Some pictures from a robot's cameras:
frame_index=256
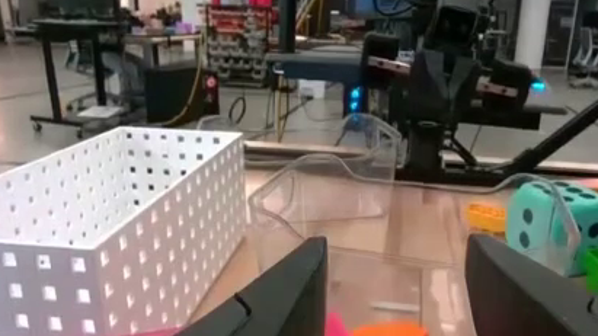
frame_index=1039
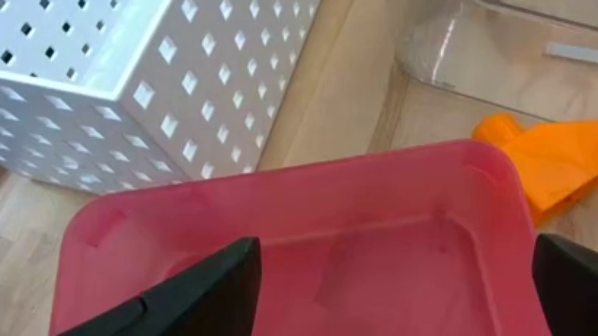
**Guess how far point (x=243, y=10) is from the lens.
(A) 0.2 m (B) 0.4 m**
(A)

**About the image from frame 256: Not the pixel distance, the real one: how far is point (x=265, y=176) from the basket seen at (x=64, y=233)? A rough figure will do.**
0.3 m

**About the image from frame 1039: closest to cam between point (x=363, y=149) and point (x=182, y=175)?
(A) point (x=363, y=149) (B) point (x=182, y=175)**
(B)

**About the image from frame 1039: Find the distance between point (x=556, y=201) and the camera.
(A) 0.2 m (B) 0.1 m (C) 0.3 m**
(A)

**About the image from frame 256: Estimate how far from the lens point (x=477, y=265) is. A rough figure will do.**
0.1 m

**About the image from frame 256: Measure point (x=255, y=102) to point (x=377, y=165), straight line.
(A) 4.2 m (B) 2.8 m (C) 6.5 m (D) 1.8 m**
(A)

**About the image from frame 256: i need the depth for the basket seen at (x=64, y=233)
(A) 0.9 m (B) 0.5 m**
(B)

